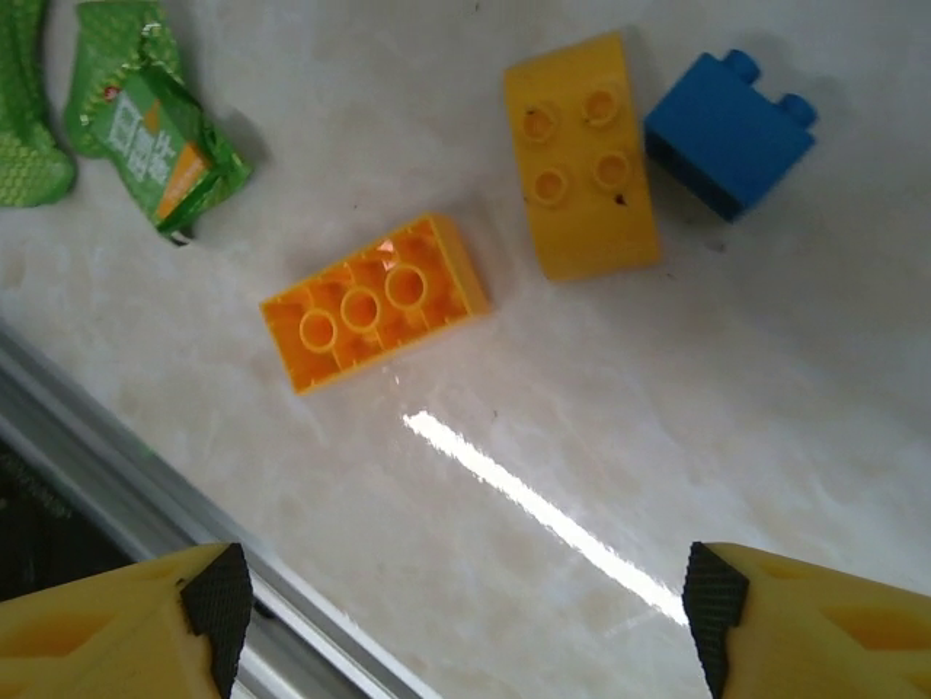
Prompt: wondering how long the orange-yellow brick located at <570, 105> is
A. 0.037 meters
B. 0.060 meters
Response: B

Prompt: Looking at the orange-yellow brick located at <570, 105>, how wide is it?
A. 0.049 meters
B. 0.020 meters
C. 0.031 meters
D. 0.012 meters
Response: C

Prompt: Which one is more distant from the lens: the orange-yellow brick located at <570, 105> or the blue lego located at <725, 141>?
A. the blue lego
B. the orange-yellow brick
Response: B

